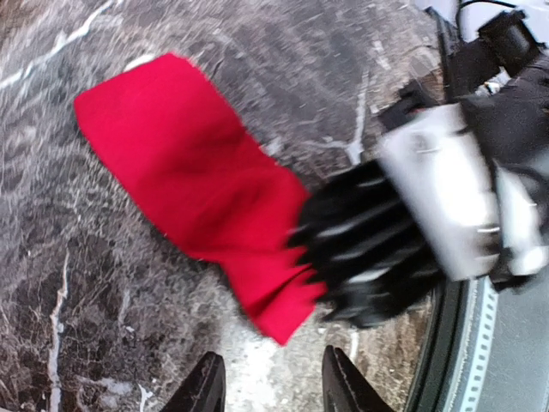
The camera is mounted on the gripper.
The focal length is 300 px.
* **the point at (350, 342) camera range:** 16.8 cm
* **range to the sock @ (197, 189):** 14.9 cm
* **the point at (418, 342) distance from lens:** 19.0 cm
